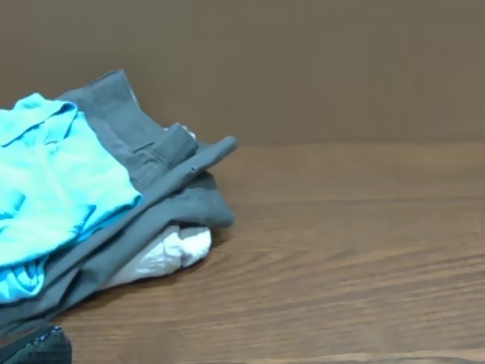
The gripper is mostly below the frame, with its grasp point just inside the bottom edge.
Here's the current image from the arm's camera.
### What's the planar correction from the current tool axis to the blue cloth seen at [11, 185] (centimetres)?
20.8 centimetres to the left, 6.9 centimetres down

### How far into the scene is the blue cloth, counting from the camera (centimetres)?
33.6 centimetres

